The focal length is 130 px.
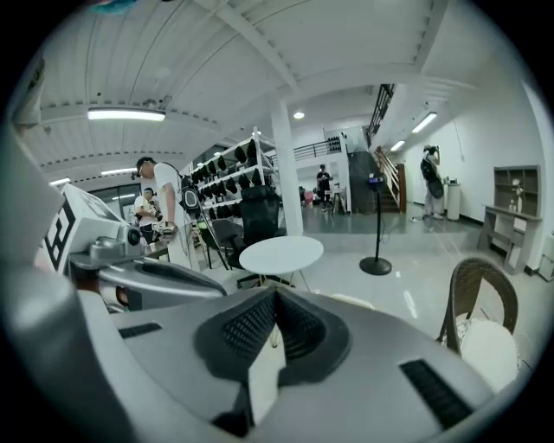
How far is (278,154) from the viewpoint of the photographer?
1989 millimetres

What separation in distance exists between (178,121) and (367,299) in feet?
12.315

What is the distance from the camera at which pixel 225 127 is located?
2388 millimetres

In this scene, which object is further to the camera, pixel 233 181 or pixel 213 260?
pixel 213 260

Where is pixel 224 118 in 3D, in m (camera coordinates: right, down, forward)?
(-1.145, -2.314, 2.249)

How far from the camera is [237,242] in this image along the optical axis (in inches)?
59.57

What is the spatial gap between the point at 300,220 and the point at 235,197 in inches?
47.60

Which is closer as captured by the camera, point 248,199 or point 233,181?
point 248,199

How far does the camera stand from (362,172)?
3.992 ft

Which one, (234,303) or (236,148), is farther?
(236,148)

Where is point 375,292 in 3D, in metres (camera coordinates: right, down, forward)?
(0.950, 0.649, 1.032)

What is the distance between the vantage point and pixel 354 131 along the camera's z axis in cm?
674.1

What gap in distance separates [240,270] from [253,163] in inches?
61.98

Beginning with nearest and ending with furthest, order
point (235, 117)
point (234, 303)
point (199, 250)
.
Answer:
1. point (234, 303)
2. point (235, 117)
3. point (199, 250)

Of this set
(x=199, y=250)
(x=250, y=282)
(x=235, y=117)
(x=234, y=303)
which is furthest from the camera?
(x=199, y=250)

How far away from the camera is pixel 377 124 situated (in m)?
3.905

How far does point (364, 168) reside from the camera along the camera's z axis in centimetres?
120.4

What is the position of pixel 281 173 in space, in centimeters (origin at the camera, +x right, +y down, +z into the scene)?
(6.1, -83.9, 202.6)

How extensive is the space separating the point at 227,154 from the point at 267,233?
1548 mm

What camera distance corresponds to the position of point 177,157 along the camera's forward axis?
11.015 ft

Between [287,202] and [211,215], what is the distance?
1545 mm

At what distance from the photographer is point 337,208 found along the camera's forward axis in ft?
12.578

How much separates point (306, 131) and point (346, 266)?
8629 millimetres
